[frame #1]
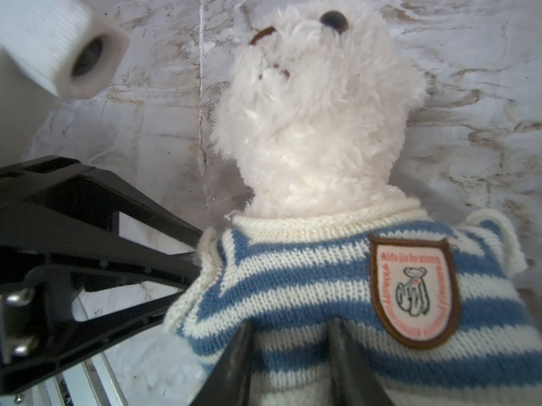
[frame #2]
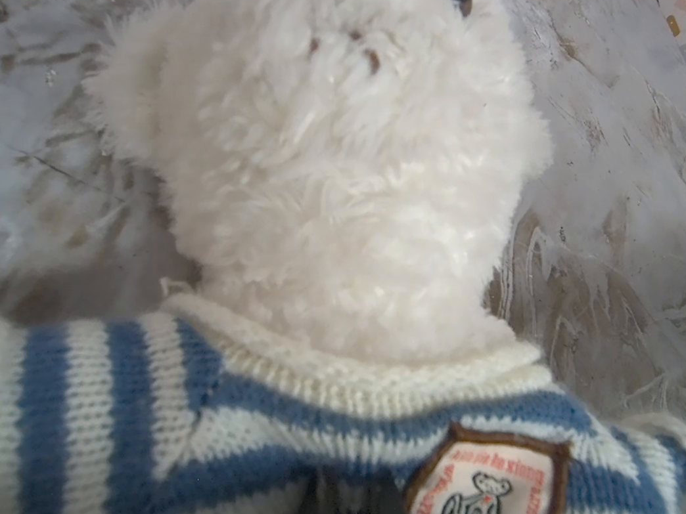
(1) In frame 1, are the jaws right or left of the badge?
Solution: left
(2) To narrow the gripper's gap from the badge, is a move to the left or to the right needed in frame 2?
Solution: right
